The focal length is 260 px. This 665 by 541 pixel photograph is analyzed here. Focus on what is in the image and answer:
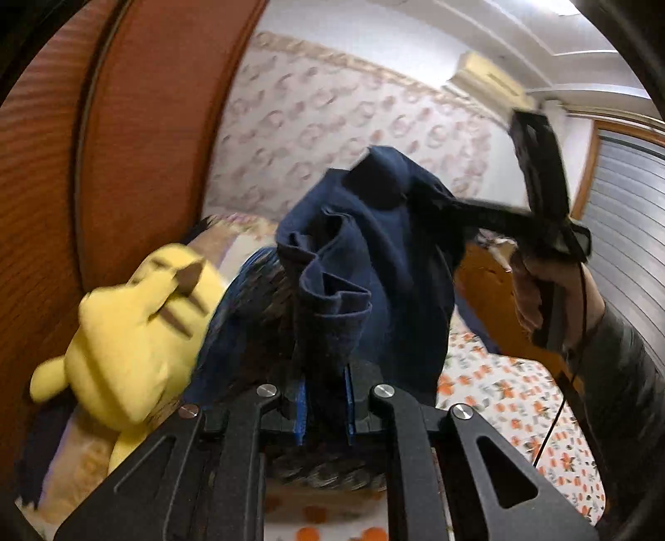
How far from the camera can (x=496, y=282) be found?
1.69 metres

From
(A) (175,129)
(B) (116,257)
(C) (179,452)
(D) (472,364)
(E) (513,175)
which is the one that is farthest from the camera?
(E) (513,175)

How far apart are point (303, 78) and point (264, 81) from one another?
0.29 m

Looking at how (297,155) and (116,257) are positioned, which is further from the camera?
(297,155)

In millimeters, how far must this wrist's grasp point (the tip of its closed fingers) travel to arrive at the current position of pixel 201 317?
327

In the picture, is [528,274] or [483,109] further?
[483,109]

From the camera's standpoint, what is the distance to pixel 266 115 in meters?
1.58

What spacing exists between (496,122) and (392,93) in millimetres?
1011

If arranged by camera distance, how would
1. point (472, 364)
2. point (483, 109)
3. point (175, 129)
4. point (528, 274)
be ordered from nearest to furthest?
point (528, 274)
point (472, 364)
point (175, 129)
point (483, 109)

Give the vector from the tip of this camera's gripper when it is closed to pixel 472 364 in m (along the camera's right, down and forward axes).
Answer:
(0.243, 0.104, 0.237)

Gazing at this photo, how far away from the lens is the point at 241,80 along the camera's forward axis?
4.648 feet

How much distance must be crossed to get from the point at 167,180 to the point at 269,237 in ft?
1.81

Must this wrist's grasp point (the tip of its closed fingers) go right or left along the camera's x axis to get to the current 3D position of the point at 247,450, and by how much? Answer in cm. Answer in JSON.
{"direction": "left", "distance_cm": 2.0}

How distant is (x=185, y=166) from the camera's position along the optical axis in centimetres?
78.7

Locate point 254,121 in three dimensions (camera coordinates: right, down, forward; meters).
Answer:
(-0.539, -1.183, 1.593)

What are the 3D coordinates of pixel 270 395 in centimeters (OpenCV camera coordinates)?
(-1.8, 3.6, 7.6)

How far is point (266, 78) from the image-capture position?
1432 millimetres

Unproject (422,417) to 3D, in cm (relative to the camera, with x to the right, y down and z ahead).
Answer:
(2.8, 4.0, 6.5)

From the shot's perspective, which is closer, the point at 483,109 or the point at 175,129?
the point at 175,129

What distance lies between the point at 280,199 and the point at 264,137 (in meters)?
0.51

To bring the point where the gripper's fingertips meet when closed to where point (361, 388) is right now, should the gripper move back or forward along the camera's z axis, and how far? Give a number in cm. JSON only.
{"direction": "back", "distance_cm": 4.9}

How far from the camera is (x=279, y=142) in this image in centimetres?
169.4

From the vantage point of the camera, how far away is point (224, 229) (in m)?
1.06

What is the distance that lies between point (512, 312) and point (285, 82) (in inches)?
91.27

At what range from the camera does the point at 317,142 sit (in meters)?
1.72

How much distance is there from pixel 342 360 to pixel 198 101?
981 millimetres

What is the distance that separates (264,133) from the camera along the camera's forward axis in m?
1.65
